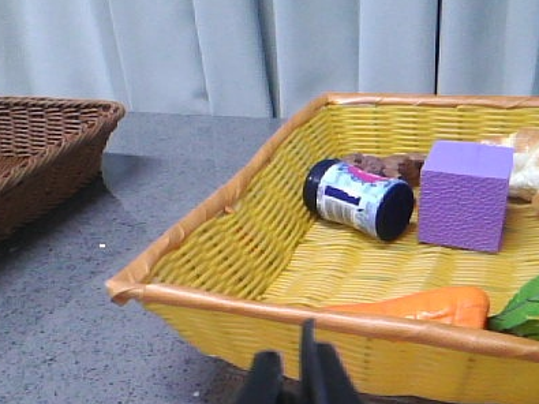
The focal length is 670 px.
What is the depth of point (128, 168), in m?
0.70
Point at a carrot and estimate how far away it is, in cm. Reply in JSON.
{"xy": [456, 306], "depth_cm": 35.4}
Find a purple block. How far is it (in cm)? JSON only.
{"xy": [465, 176], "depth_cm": 46.7}
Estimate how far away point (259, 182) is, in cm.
50.9
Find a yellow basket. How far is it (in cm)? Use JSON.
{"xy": [250, 266], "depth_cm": 45.6}
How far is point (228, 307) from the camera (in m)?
0.32
